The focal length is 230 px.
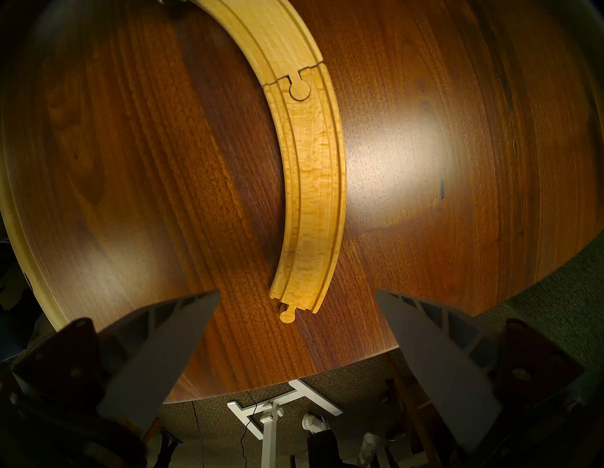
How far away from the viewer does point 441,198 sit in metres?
0.163

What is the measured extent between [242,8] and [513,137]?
0.708 ft

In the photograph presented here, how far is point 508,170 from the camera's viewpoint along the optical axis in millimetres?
157

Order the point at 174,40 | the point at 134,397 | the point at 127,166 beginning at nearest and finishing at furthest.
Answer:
the point at 134,397
the point at 174,40
the point at 127,166

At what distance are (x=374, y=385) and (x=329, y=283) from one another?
1.472 meters

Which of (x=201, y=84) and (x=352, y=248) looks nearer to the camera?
(x=201, y=84)

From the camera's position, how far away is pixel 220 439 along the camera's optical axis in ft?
4.709

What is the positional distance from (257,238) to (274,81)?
104mm

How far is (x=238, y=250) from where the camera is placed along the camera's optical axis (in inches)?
6.73

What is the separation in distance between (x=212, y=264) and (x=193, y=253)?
17 mm

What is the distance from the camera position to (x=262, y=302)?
0.607 feet

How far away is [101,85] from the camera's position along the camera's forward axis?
13.1 cm

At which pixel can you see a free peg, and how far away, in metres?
[287,315], 0.176 metres

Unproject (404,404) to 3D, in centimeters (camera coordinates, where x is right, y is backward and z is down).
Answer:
(43.1, -81.5, 69.7)

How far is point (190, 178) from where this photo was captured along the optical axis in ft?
0.505

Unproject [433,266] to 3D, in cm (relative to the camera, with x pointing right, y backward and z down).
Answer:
(11.1, -18.0, 2.8)

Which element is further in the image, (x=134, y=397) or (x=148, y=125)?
(x=148, y=125)

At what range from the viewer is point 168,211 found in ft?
0.527
